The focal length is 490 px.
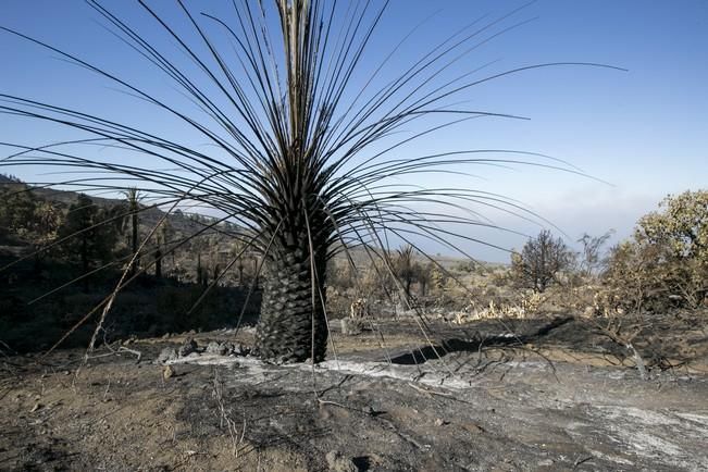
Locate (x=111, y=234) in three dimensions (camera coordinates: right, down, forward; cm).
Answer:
(-904, -6, 1836)

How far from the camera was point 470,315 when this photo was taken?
13062mm

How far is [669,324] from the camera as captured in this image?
8242 mm

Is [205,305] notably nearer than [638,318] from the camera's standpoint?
No

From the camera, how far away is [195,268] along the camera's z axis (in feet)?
81.9

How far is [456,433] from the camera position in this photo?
92.4 inches

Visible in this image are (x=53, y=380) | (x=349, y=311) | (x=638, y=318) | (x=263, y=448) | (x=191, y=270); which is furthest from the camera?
(x=191, y=270)

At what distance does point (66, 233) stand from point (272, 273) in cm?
1739

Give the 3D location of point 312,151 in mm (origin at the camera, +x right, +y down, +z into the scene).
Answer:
(-244, -497, 2904)

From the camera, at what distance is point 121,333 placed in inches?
464

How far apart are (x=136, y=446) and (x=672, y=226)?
13022mm

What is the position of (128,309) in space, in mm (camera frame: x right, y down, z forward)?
(-6848, 2233, 14977)

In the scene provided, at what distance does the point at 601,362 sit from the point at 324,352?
3501 millimetres

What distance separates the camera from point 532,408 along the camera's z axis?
285cm

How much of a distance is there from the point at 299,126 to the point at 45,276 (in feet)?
57.9

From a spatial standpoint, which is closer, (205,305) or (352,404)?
(352,404)

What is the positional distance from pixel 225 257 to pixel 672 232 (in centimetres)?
1832

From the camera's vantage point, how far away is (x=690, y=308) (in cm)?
1020

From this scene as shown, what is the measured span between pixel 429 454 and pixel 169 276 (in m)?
21.4

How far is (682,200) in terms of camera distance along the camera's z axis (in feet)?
38.9

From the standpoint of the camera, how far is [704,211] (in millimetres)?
11508

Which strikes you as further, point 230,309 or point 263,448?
point 230,309

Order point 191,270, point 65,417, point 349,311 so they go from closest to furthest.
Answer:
point 65,417 < point 349,311 < point 191,270
